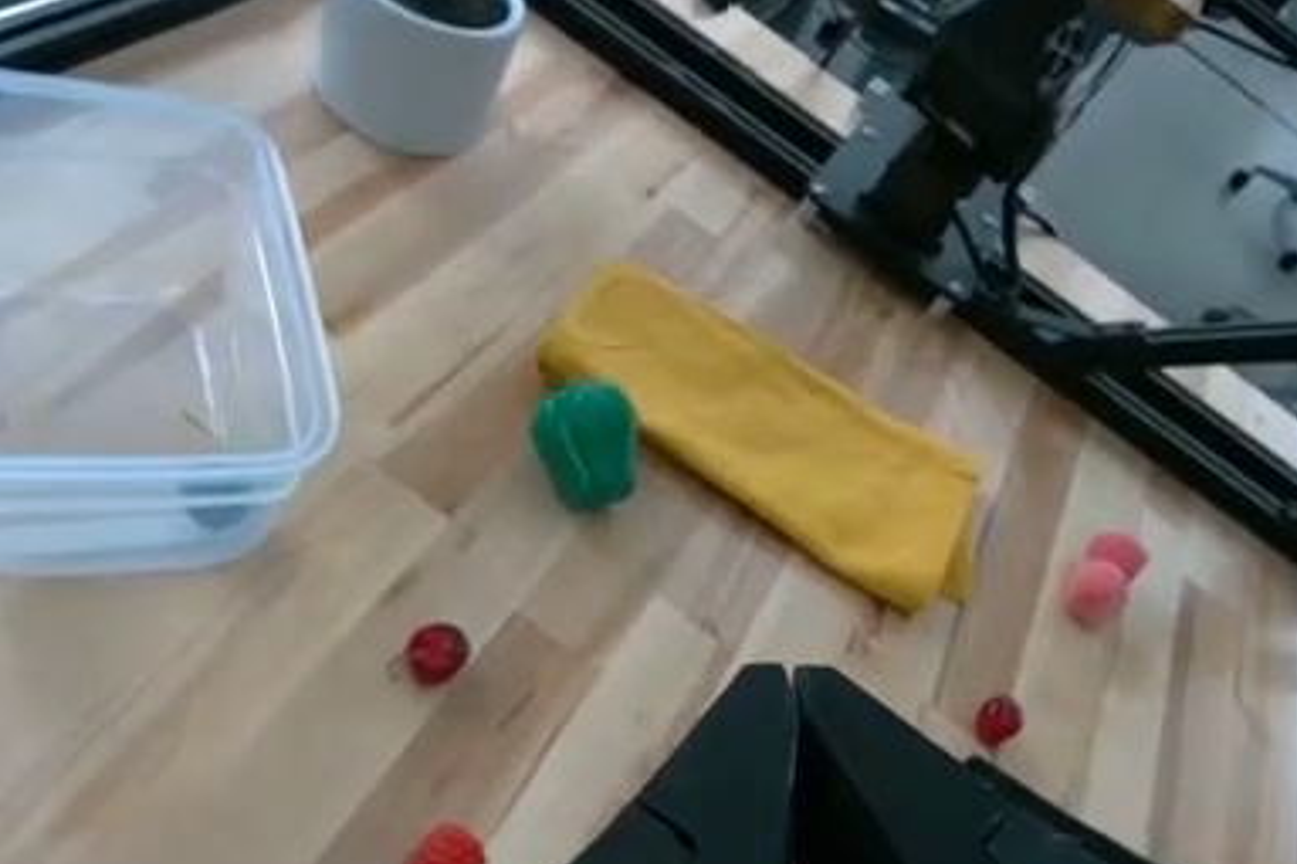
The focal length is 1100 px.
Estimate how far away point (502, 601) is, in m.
0.45
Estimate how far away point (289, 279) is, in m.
0.39
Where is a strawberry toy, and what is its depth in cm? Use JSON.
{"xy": [448, 858], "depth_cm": 36.0}
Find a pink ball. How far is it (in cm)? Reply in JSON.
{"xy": [1095, 587], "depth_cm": 59.9}
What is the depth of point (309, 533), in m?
0.43
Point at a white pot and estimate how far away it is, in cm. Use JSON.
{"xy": [411, 69], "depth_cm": 54.0}
